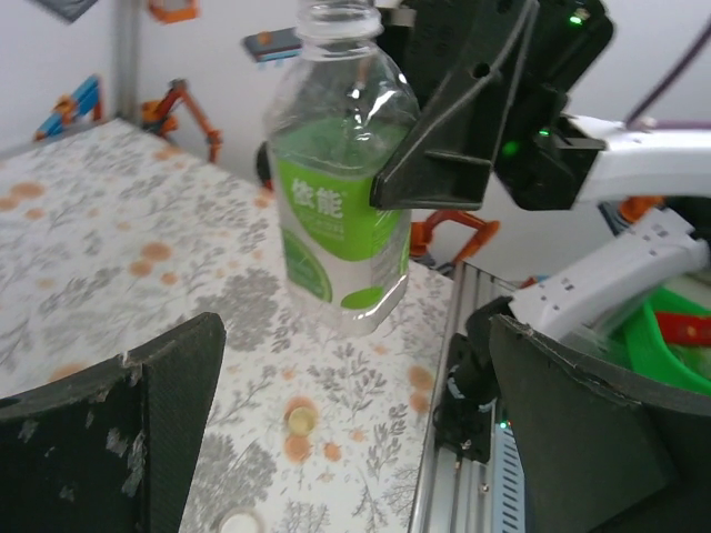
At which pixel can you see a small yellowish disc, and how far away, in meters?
(300, 419), 0.487 meters

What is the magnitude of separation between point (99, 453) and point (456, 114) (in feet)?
0.586

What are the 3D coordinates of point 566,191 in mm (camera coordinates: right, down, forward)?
(161, -57, 325)

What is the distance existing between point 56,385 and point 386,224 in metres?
0.138

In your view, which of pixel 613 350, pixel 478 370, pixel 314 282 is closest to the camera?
pixel 314 282

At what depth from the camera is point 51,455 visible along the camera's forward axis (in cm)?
6.5

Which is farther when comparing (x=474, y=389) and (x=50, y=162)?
(x=50, y=162)

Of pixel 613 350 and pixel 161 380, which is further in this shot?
pixel 613 350

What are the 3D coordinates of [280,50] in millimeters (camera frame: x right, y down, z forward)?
(-121, -369, 736)

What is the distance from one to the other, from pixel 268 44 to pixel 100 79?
325 mm

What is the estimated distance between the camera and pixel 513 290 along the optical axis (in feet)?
2.751

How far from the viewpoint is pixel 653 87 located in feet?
1.902

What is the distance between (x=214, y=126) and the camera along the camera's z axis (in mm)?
849

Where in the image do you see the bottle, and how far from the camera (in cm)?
(340, 211), 18.0 cm

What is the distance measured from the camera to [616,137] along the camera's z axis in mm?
338

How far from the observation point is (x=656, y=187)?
361 millimetres

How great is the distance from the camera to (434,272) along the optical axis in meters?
0.796

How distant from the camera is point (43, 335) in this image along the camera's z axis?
458mm

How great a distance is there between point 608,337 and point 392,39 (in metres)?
0.769
